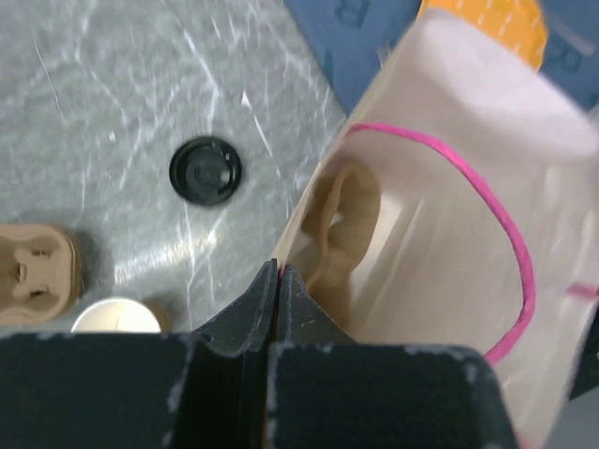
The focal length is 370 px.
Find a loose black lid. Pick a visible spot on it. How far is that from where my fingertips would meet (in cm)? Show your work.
Where the fingertips would meet: pixel (283, 270), depth ≈ 14.9 cm
Loose black lid: pixel (207, 170), depth ≈ 46.5 cm
Forward = object depth − fingertip depth = 46.5 − 14.9 = 31.6 cm
Right of the fingertips ≈ -11.0 cm
Down from the fingertips ≈ -8.9 cm
Straight-line distance = √(forward² + right² + down²) = √(31.6² + (-11.0)² + (-8.9)²) = 34.6 cm
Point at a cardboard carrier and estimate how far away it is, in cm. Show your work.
Pixel: (33, 271)
Edge pixels: (41, 224), (41, 322)
Apparent size = 322 − 224 = 98 px
Actual size ≈ 10.3 cm
Distance from the camera = focal length × actual size / apparent size = 370 × 10.3 / 98 = 38.9 cm
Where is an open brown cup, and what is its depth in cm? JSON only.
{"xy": [117, 319], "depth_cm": 39.5}
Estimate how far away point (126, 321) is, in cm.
40.1
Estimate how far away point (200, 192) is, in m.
0.461
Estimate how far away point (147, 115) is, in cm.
47.2
